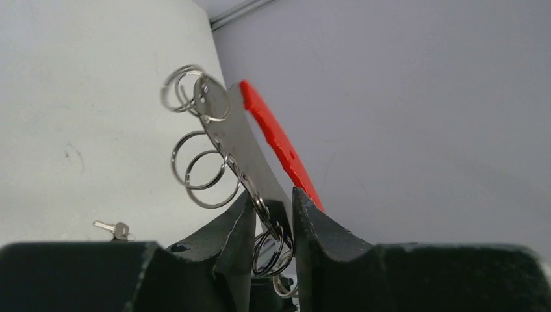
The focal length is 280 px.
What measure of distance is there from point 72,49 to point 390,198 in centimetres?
74.3

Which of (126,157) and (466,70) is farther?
(466,70)

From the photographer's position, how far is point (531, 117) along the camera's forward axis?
0.625 metres

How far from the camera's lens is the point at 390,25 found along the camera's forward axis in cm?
72.9

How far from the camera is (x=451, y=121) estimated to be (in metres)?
0.687

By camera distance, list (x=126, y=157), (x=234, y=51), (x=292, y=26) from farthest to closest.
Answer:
(x=234, y=51), (x=292, y=26), (x=126, y=157)

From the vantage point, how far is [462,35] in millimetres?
669

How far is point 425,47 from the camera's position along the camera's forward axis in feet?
2.298

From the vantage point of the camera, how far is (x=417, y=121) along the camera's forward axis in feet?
2.351

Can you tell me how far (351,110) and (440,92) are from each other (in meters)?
0.220

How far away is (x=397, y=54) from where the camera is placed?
0.726 m

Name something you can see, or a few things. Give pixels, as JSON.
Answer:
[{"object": "plate", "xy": [243, 140]}]

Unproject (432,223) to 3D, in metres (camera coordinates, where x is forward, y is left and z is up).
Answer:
(0.715, -0.392, -0.166)

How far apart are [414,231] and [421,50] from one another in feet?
1.512

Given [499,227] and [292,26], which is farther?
[292,26]

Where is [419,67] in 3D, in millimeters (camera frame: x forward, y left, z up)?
(708, -355, 231)

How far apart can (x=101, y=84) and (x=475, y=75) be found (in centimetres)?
78.7

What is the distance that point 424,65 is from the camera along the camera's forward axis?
703 mm
